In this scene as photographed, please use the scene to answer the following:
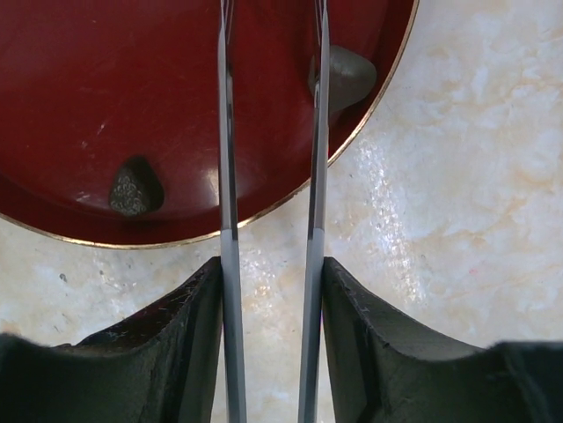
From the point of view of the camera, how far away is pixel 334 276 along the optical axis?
0.121 meters

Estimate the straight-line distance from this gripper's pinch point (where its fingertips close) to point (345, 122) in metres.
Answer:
0.093

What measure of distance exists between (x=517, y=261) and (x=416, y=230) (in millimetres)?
66

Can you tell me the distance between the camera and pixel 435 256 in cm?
23.2

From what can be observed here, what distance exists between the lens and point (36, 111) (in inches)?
8.61

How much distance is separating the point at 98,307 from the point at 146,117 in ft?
0.416

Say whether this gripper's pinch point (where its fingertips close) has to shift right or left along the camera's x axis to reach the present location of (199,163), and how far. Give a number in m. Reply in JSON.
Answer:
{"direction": "left", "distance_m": 0.045}

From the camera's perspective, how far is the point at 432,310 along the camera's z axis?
0.783 ft

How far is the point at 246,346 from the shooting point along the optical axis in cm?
24.9

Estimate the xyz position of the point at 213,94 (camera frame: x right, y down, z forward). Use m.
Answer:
(-0.038, -0.065, 0.214)

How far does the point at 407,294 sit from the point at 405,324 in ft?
0.535

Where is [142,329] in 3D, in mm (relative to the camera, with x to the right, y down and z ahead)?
(-29, 25, 79)

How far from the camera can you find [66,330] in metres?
0.251

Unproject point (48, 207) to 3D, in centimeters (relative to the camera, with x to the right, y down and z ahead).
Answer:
(-13.6, -0.2, 22.2)

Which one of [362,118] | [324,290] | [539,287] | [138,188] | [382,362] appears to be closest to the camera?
[382,362]

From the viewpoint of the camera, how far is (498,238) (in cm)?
22.8

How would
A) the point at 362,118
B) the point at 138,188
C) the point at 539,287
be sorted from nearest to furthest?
the point at 362,118 → the point at 138,188 → the point at 539,287

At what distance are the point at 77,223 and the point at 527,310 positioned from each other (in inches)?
10.99

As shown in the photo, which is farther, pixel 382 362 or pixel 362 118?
pixel 362 118

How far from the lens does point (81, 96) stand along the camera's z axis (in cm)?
21.7

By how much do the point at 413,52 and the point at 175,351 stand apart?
201 millimetres

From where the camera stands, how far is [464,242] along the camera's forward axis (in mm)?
229

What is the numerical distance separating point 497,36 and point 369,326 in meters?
0.199

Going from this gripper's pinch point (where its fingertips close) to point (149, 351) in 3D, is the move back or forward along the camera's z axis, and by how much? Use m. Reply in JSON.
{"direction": "back", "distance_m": 0.087}

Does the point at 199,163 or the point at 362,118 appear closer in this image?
the point at 362,118

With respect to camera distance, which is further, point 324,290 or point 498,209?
point 498,209

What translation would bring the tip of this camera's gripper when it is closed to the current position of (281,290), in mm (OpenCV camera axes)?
(3, 28, 91)
